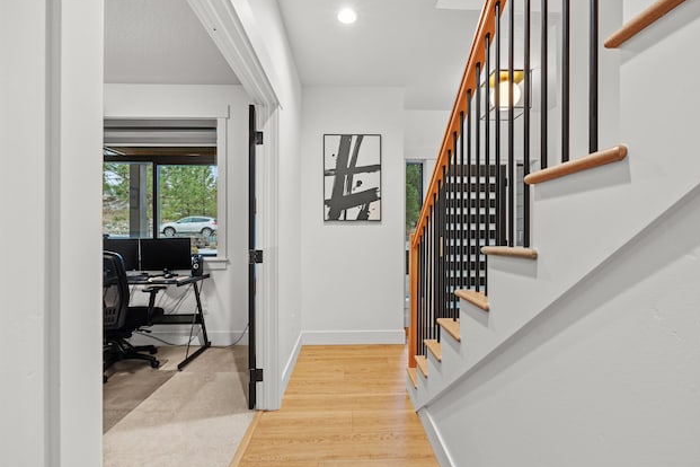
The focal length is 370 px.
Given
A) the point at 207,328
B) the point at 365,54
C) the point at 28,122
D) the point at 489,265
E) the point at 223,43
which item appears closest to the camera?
the point at 28,122

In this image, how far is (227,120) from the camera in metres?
3.72

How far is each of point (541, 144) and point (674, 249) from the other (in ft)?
1.80

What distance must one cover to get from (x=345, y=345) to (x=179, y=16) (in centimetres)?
304

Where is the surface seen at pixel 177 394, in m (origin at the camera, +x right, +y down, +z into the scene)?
(-1.19, 1.11, 2.59)

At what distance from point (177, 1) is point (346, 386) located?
2.81 meters

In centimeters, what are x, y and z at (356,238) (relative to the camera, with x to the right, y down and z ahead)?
(7, 5, 377)

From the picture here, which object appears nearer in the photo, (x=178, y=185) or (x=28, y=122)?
(x=28, y=122)

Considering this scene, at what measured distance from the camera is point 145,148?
433 centimetres

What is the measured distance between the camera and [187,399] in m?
2.50

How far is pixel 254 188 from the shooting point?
7.60 feet

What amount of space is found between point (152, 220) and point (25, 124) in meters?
4.05

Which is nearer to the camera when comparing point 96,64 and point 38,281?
point 38,281

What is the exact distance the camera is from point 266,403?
2331mm

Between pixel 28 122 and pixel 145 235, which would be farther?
pixel 145 235

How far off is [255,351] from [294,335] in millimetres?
962

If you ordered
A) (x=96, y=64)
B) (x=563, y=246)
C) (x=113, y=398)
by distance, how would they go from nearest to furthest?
(x=96, y=64) < (x=563, y=246) < (x=113, y=398)

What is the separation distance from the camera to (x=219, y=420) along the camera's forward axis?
2221 mm

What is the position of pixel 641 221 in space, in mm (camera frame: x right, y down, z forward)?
(513, -21, 655)

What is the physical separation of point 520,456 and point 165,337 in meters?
3.57

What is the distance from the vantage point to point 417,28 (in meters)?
2.79

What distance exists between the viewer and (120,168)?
412 centimetres

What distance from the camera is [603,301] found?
2.56 feet
